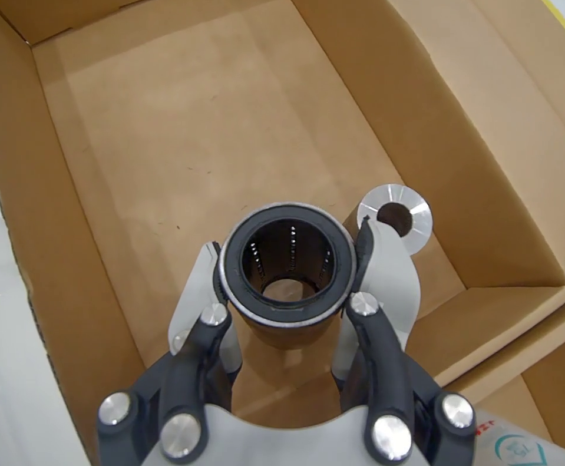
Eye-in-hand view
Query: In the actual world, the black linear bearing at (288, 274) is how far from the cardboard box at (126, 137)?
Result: approximately 145 mm
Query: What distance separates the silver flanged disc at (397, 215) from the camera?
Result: approximately 144 mm
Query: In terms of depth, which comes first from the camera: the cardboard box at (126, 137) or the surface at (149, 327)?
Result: the surface at (149, 327)
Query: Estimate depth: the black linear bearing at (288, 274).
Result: approximately 162 mm
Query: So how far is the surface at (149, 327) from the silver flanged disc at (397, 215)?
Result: approximately 155 mm
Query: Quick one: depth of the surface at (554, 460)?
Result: approximately 88 mm
